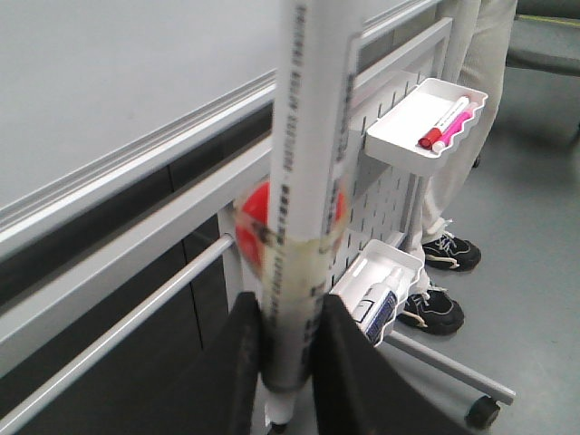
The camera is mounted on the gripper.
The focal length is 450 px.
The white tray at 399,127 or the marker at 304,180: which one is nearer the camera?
marker
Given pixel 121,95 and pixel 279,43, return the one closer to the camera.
pixel 279,43
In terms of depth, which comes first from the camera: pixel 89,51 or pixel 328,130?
pixel 328,130
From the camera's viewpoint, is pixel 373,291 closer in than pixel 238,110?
no
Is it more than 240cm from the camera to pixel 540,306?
no
